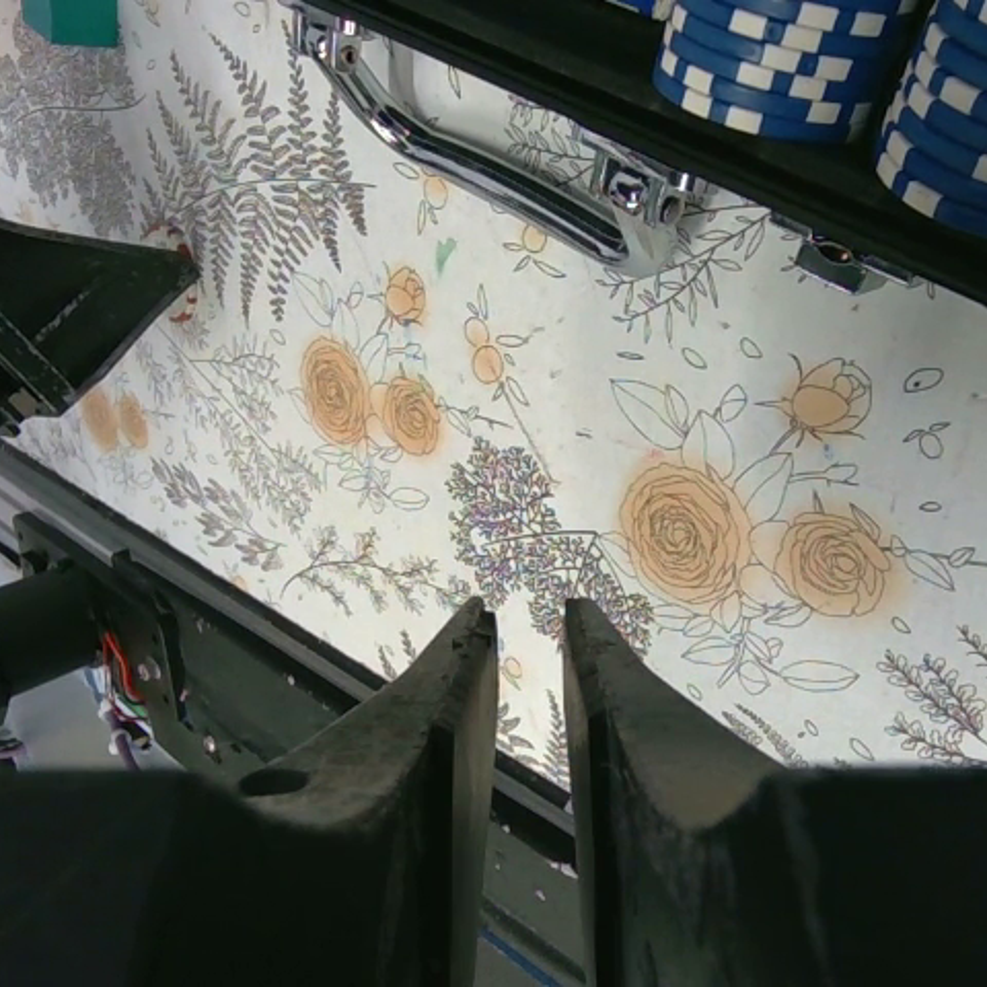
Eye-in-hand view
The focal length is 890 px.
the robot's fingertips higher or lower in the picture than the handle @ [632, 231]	lower
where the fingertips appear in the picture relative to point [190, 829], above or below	above
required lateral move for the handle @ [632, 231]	right
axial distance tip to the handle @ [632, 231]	9 cm
